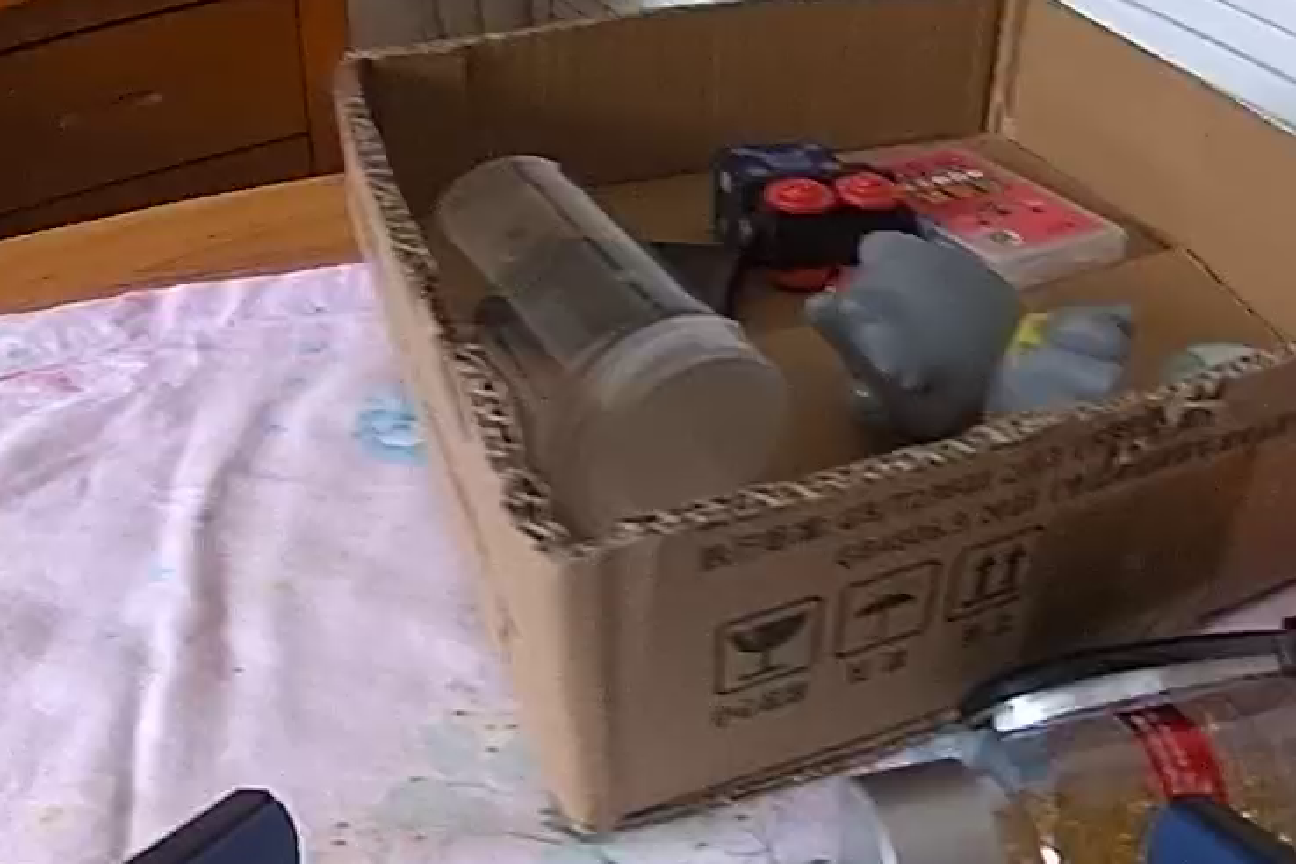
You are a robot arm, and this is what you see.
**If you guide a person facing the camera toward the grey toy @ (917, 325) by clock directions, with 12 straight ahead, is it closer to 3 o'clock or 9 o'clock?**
9 o'clock

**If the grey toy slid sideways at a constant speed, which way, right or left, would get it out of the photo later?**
left

